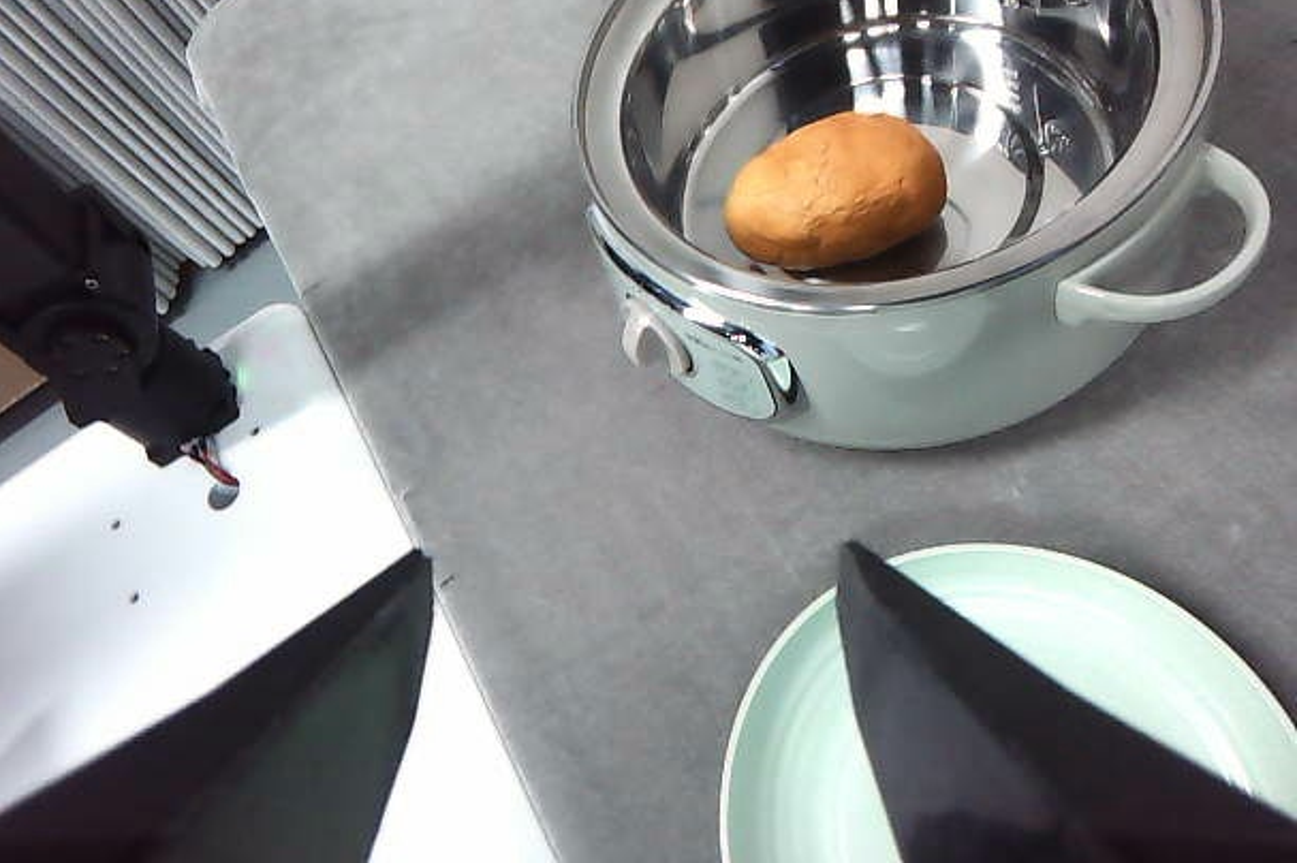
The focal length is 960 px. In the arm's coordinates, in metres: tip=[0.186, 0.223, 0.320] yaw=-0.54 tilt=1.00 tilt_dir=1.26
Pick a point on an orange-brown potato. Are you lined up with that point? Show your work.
Orange-brown potato: pixel (834, 191)
Going straight down, the gripper lands at: (893, 855)
Gap right in the image ≈ 0.020 m (measured in the arm's xy plane; from this camera angle, the point appears left of the landing spot)
Gap up in the image ≈ 0.225 m
Image right, in the arm's axes = (cos(yaw), sin(yaw)) = (cos(-0.54), sin(-0.54)) = (0.858, -0.514)
Image up, in the arm's axes = (-sin(yaw), cos(yaw)) = (0.514, 0.858)
Move = gap right * image right + gap up * image up = 0.020 * (0.858, -0.514) + 0.225 * (0.514, 0.858) = (0.133, 0.183) m
Target = tip + move = (0.186, 0.223) + (0.133, 0.183) = (0.319, 0.406) m
Length of the move = sqrt(0.133^2 + 0.183^2) = 0.226 m
Lined up (within 0.02 m)? 0.226 >= 0.02, so no
